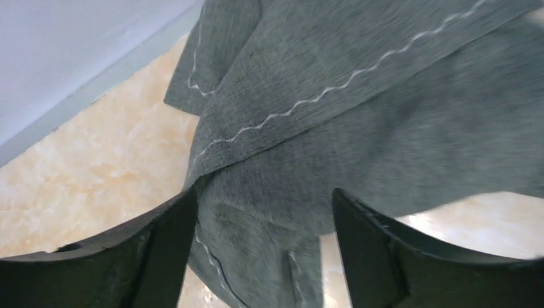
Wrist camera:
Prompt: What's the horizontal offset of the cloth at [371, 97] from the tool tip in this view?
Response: 7.3cm to the right

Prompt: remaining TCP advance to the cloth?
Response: roughly 7.4cm

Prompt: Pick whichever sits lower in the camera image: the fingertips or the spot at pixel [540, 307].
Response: the spot at pixel [540, 307]

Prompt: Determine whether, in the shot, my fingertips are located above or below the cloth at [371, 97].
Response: below

